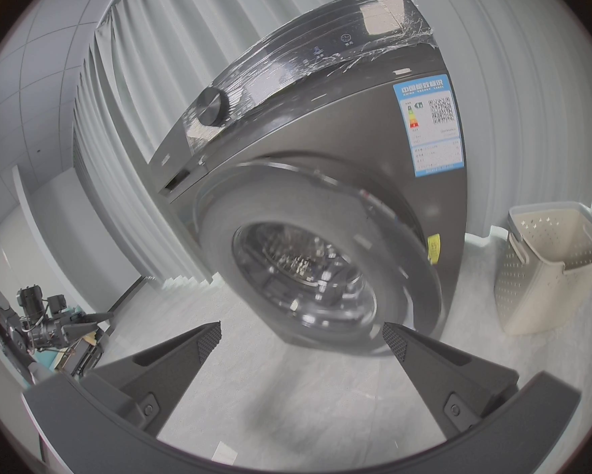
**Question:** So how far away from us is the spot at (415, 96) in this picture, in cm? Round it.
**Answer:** I'd estimate 13 cm.

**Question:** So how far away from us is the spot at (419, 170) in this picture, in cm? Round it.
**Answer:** I'd estimate 18 cm.

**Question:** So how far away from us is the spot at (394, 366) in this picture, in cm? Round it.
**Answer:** I'd estimate 45 cm.

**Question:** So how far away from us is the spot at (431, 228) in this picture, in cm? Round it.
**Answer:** I'd estimate 21 cm.

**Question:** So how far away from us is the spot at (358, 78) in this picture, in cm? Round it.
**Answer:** I'd estimate 14 cm.

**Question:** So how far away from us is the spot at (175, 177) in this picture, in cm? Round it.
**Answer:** I'd estimate 32 cm.

